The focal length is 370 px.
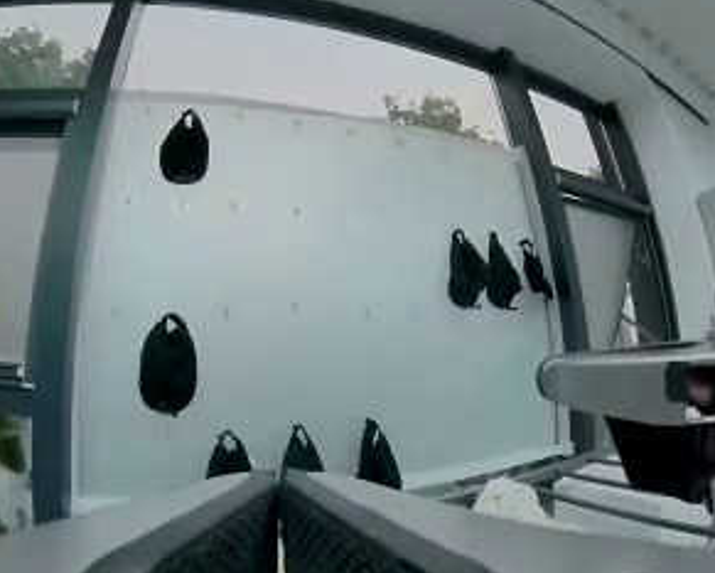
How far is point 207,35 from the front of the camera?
1184 mm

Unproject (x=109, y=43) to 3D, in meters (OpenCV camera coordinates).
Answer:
(-0.763, -0.805, 0.907)

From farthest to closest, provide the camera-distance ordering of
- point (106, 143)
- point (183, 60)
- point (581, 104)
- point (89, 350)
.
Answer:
1. point (581, 104)
2. point (183, 60)
3. point (106, 143)
4. point (89, 350)

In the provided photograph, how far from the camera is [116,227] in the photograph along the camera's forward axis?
0.898 meters

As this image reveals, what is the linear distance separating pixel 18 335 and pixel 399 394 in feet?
3.743

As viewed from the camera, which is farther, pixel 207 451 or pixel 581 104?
pixel 581 104

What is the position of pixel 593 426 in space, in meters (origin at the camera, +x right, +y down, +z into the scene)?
(0.917, 0.522, 1.317)

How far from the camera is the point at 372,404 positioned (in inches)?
42.52

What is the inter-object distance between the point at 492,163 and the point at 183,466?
156.3cm

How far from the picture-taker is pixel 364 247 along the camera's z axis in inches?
46.83

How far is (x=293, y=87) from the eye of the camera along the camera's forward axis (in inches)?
49.77

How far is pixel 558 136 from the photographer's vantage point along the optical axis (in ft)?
6.093

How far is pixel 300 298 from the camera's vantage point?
1066 mm

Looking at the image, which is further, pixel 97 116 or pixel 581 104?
pixel 581 104

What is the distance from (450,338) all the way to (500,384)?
25.9cm

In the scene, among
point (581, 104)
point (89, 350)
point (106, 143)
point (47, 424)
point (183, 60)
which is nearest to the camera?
point (47, 424)

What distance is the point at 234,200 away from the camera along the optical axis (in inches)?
41.50

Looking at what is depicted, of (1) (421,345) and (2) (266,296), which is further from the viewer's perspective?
(1) (421,345)

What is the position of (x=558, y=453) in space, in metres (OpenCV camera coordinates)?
(0.790, 0.628, 1.331)

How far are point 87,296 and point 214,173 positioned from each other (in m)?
0.522

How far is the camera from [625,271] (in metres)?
1.785

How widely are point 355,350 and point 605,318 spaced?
127.6cm

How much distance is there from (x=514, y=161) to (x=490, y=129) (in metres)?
0.186
